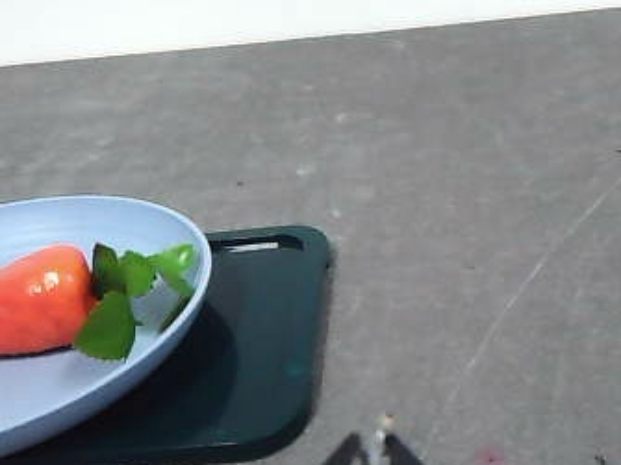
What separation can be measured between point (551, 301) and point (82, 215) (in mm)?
243

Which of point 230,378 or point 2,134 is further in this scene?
point 2,134

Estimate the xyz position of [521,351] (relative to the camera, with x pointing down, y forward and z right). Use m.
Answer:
(0.049, 0.339, 0.087)

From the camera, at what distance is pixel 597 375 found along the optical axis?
318 millimetres

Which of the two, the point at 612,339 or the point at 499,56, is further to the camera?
the point at 499,56

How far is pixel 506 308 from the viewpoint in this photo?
36.7cm

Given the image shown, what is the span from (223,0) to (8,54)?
0.697ft

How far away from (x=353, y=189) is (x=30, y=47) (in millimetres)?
450

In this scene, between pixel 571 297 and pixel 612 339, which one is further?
pixel 571 297

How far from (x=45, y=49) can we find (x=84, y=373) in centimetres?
53.2

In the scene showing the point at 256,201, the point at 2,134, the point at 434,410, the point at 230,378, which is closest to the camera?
the point at 434,410

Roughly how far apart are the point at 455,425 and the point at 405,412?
21 millimetres

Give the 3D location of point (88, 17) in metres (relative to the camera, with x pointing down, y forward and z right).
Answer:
(-0.193, 0.792, -0.200)

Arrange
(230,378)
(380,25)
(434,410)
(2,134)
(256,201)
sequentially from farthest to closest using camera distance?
(380,25)
(2,134)
(256,201)
(230,378)
(434,410)

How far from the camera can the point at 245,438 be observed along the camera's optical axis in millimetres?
311

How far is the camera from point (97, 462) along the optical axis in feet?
1.04

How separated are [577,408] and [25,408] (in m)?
0.22

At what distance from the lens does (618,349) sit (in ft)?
1.08

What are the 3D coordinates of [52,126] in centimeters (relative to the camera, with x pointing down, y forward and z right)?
(-7.9, 65.7, -19.4)

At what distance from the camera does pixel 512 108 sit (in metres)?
0.57

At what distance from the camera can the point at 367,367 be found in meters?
0.34

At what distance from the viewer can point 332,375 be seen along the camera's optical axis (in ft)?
1.13

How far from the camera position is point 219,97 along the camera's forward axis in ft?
2.19
